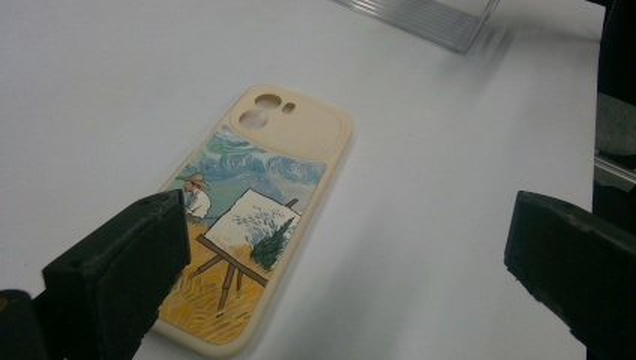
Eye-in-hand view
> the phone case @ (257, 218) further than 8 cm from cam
yep
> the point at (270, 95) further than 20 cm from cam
yep
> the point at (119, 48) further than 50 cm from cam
nope
